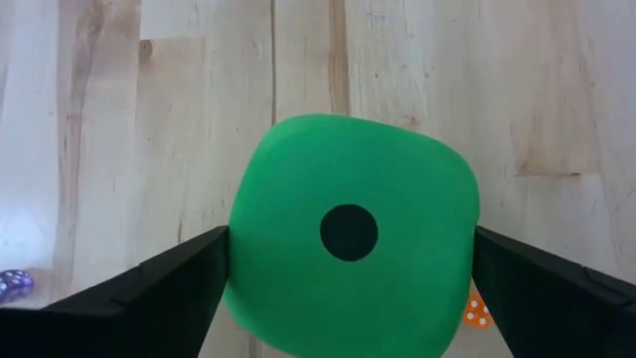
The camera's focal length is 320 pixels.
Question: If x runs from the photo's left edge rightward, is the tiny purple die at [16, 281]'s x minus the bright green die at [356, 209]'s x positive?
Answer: no

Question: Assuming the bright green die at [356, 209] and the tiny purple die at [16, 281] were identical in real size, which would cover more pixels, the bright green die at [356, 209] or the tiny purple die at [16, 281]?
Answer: the bright green die

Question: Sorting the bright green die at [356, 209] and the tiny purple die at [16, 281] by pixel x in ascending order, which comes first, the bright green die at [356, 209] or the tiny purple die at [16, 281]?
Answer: the tiny purple die

